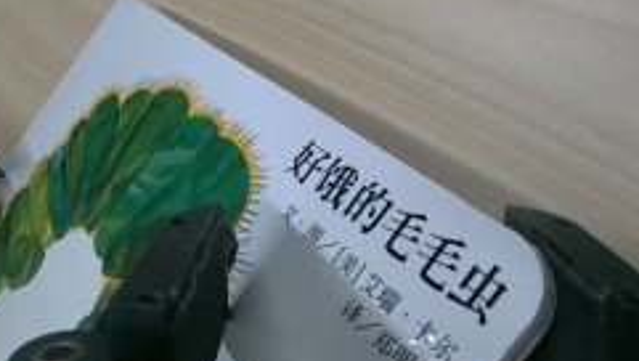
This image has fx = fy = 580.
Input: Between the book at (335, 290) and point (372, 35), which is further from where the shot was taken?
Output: point (372, 35)
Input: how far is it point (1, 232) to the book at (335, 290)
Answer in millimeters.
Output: approximately 161 mm
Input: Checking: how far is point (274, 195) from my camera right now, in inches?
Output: approximately 5.1 in
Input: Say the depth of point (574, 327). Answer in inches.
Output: approximately 3.0 in
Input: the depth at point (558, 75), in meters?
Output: approximately 0.139 m
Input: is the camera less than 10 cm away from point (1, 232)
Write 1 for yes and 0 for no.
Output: 0
